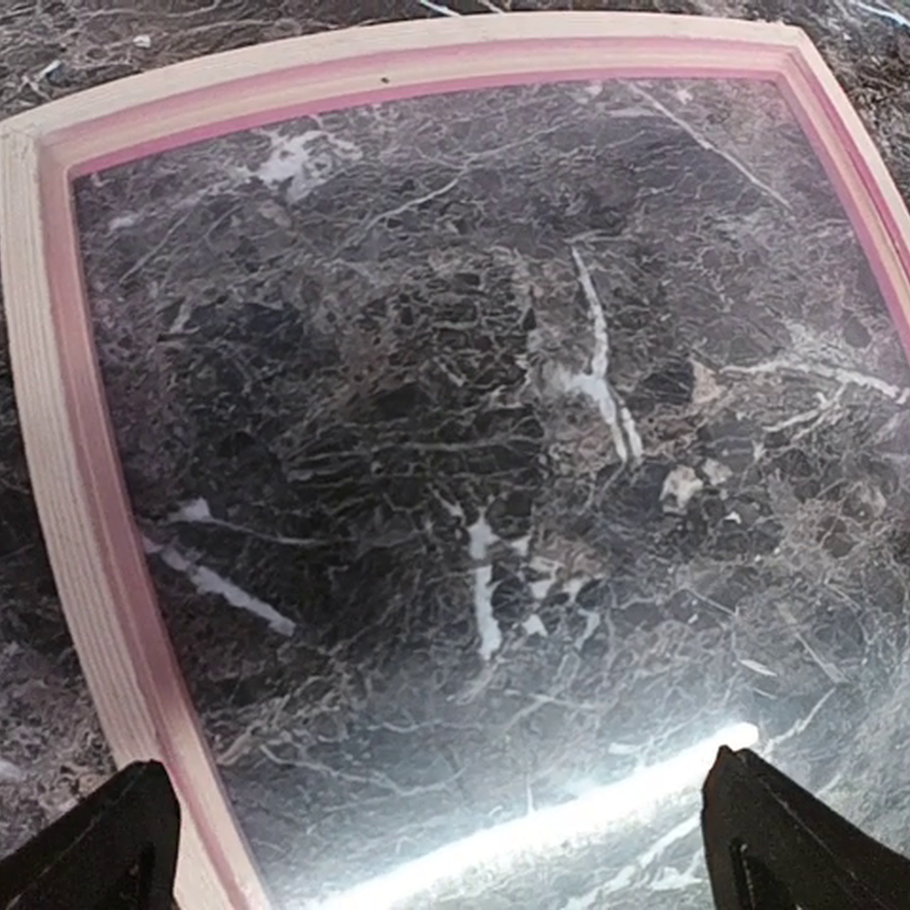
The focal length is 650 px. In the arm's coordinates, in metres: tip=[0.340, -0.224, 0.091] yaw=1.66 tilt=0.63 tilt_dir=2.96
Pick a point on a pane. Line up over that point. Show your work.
Pane: at (539, 488)
Going straight down, the gripper lands at: (385, 710)
Gap right in the image ≈ 0.045 m
Gap up in the image ≈ 0.061 m
Image right, in the arm's axes = (cos(yaw), sin(yaw)) = (cos(1.66), sin(1.66)) = (-0.089, 0.996)
Image up, in the arm's axes = (-sin(yaw), cos(yaw)) = (-0.996, -0.089)
Move = gap right × image right + gap up × image up = 0.045 × (-0.089, 0.996) + 0.061 × (-0.996, -0.089) = (-0.065, 0.039) m
Goal = tip + move = (0.340, -0.224) + (-0.065, 0.039) = (0.275, -0.185) m
Length of the move = √((-0.065)² + 0.039²) = 0.076 m
Lined up to begin with (within 0.02 m)? 0.076 ≥ 0.02, so no
